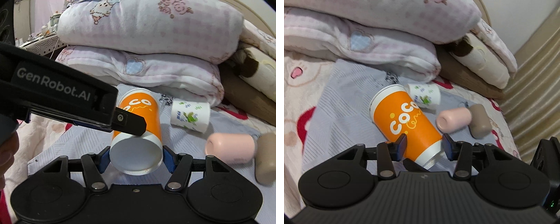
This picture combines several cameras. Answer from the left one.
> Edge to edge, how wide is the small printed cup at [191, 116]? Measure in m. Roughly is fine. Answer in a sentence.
The span of the small printed cup at [191, 116] from edge to edge is 0.06 m.
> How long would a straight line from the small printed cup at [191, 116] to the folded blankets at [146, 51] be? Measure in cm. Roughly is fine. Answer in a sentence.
The Euclidean distance from the small printed cup at [191, 116] to the folded blankets at [146, 51] measures 23 cm.
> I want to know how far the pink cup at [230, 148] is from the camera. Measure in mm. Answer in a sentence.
From where the picture was taken, the pink cup at [230, 148] is about 176 mm away.
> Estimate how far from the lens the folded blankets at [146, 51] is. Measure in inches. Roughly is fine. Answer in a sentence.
From where the picture was taken, the folded blankets at [146, 51] is about 13 in away.
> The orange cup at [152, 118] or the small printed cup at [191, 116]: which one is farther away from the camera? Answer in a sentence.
From the camera's viewpoint, the farther of the orange cup at [152, 118] and the small printed cup at [191, 116] is the small printed cup.
